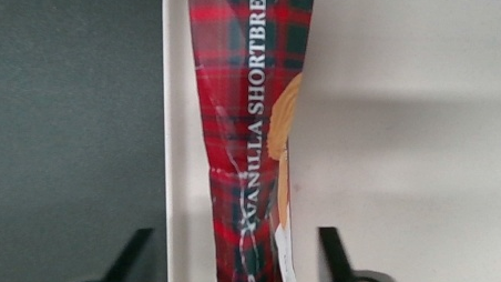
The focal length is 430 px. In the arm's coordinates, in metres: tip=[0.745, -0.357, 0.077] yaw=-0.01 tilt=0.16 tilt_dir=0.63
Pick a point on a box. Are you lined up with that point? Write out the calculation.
Box: pixel (252, 111)
Spot straight below the gripper: (233, 242)
Error right in the image ≈ 0.003 m
Error up in the image ≈ 0.053 m
Image right, in the arm's axes = (cos(yaw), sin(yaw)) = (cos(-0.01), sin(-0.01)) = (1.000, -0.010)
Image up, in the arm's axes = (-sin(yaw), cos(yaw)) = (0.010, 1.000)
Move = error right × image right + error up × image up = 0.003 × (1.000, -0.010) + 0.053 × (0.010, 1.000) = (0.004, 0.053) m
New position = tip + move = (0.745, -0.357) + (0.004, 0.053) = (0.749, -0.304) m
Distance to move = √(0.004² + 0.053²) = 0.053 m
Lined up (within 0.02 m)? 0.053 ≥ 0.02, so no
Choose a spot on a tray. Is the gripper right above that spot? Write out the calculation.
Tray: pixel (439, 165)
Spot straight below the gripper: (233, 242)
Error right in the image ≈ 0.123 m
Error up in the image ≈ 0.009 m
Image right, in the arm's axes = (cos(yaw), sin(yaw)) = (cos(-0.01), sin(-0.01)) = (1.000, -0.010)
Image up, in the arm's axes = (-sin(yaw), cos(yaw)) = (0.010, 1.000)
Move = error right × image right + error up × image up = 0.123 × (1.000, -0.010) + 0.009 × (0.010, 1.000) = (0.123, 0.008) m
New position = tip + move = (0.745, -0.357) + (0.123, 0.008) = (0.868, -0.349) m
Distance to move = √(0.123² + 0.008²) = 0.123 m
Lined up (within 0.02 m)? 0.123 ≥ 0.02, so no
